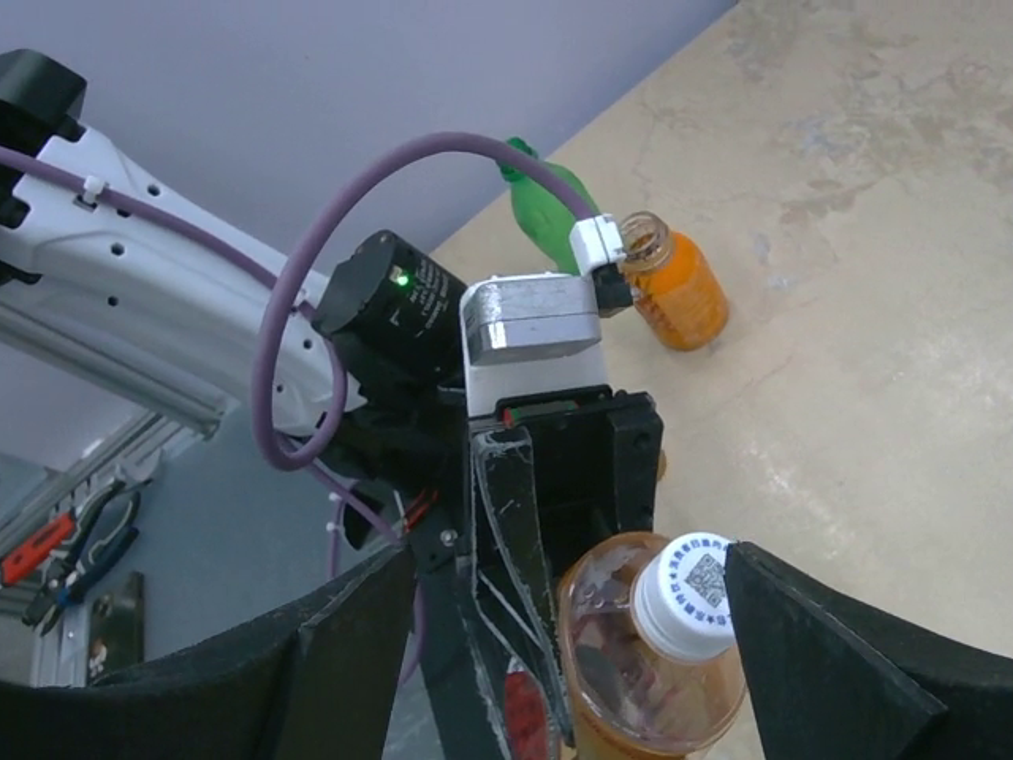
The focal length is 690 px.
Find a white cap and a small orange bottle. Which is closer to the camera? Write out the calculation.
White cap: pixel (682, 608), depth ≈ 17.3 cm
Small orange bottle: pixel (678, 292), depth ≈ 49.0 cm
Compare the depths: 17.3 < 49.0
Closer to the camera: white cap
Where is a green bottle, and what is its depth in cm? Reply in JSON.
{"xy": [546, 220], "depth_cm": 54.8}
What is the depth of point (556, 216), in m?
0.55
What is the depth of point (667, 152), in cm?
66.9
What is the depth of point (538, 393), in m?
0.28
